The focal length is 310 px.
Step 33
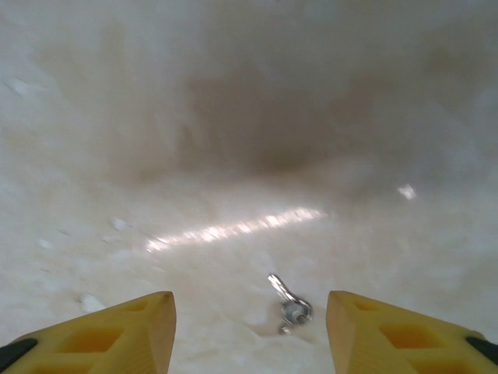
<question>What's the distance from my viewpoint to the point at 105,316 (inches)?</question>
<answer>2.9 inches.</answer>
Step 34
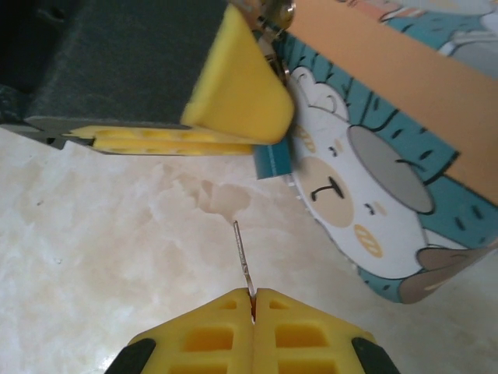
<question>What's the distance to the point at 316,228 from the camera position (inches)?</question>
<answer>7.4 inches or so.</answer>
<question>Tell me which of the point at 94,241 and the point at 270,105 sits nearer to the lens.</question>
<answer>The point at 270,105 is closest.</answer>
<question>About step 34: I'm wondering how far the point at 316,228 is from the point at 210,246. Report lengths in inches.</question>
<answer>Best guess: 2.7 inches.</answer>
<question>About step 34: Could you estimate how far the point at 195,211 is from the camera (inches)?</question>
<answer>Approximately 8.3 inches.</answer>
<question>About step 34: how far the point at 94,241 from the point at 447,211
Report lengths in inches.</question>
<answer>It comes to 8.6 inches.</answer>
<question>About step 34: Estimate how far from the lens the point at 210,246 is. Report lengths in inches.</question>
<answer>Around 7.8 inches.</answer>
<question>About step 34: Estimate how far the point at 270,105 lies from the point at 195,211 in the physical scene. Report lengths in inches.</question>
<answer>~5.1 inches</answer>
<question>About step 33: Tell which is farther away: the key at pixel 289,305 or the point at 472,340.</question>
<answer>The key at pixel 289,305.</answer>
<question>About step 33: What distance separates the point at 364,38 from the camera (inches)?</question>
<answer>Its depth is about 4.2 inches.</answer>
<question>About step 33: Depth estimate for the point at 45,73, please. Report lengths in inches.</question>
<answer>Looks like 5.0 inches.</answer>
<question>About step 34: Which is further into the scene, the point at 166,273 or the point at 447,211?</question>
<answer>The point at 166,273 is further away.</answer>
